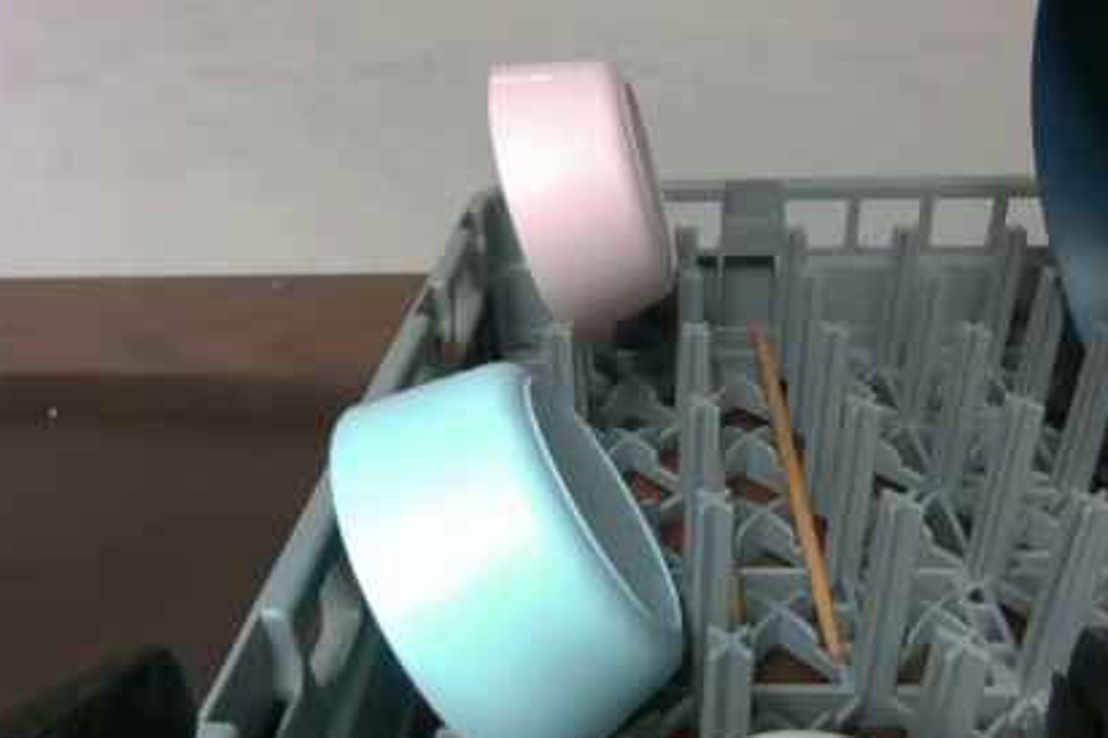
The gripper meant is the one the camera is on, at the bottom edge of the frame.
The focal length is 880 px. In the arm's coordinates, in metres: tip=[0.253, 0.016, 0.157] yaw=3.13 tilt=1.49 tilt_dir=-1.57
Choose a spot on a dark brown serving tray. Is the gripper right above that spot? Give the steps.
Dark brown serving tray: pixel (33, 521)
Going straight down, the gripper lands: below the image
Error right in the image ≈ -0.270 m
Error up in the image ≈ 0.244 m
Image right, in the arm's axes = (cos(yaw), sin(yaw)) = (cos(3.13), sin(3.13)) = (-1.000, 0.012)
Image up, in the arm's axes = (-sin(yaw), cos(yaw)) = (-0.012, -1.000)
Move = error right × image right + error up × image up = -0.270 × (-1.000, 0.012) + 0.244 × (-0.012, -1.000) = (0.267, -0.247) m
Goal = tip + move = (0.253, 0.016) + (0.267, -0.247) = (0.520, -0.231) m
Distance to move = √(0.267² + (-0.247)²) = 0.364 m
Lined up (within 0.02 m)? 0.364 ≥ 0.02, so no
